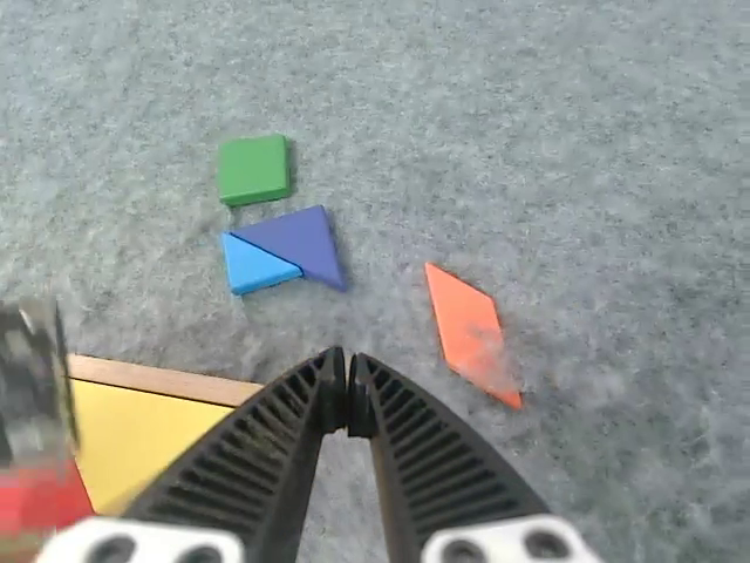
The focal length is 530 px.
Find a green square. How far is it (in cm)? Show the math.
Location: (252, 169)
Endpoints: (216, 174), (291, 166)
Size in pixels = sqrt((291 - 216)^2 + (174 - 166)^2) = 75 px
Actual size ≈ 4.0 cm
Distance from the camera = focal length * actual size / size in pixels = 530 * 4.0 / 75 = 28.3 cm
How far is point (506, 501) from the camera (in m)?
0.083
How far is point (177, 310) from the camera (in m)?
0.256
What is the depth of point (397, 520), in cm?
8.3
